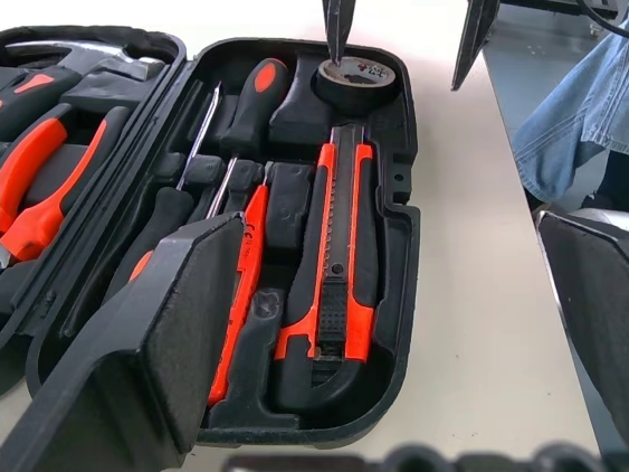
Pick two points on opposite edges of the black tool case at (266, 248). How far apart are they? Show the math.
Real span ≈ 15.9 cm
Edge pixels: (47, 248), (417, 248)
Apparent span = 417 - 47 = 370 px
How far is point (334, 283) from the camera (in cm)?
18.8
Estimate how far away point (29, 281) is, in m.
0.18
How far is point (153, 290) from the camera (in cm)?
6.7
